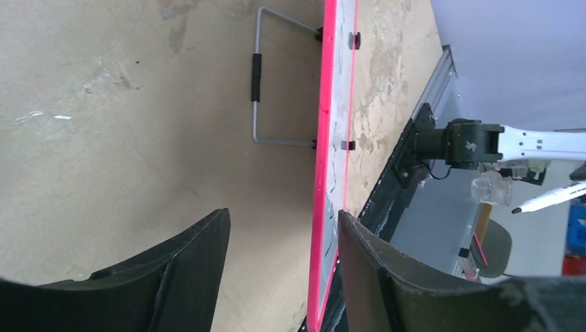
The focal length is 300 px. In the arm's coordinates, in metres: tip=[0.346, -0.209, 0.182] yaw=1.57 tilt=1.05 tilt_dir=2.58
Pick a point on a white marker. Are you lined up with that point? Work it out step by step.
White marker: at (556, 196)
Where the gripper would land if lowered vertically: (160, 191)
Gap right in the image ≈ 0.176 m
Gap up in the image ≈ 0.006 m
Image right, in the arm's axes = (cos(yaw), sin(yaw)) = (cos(1.57), sin(1.57)) = (0.001, 1.000)
Image up, in the arm's axes = (-sin(yaw), cos(yaw)) = (-1.000, 0.001)
Move = gap right × image right + gap up × image up = 0.176 × (0.001, 1.000) + 0.006 × (-1.000, 0.001) = (-0.006, 0.176) m
Goal = tip + move = (0.346, -0.209) + (-0.006, 0.176) = (0.340, -0.033) m
Distance to move = √((-0.006)² + 0.176²) = 0.176 m
Lined up (within 0.02 m)? 0.176 ≥ 0.02, so no
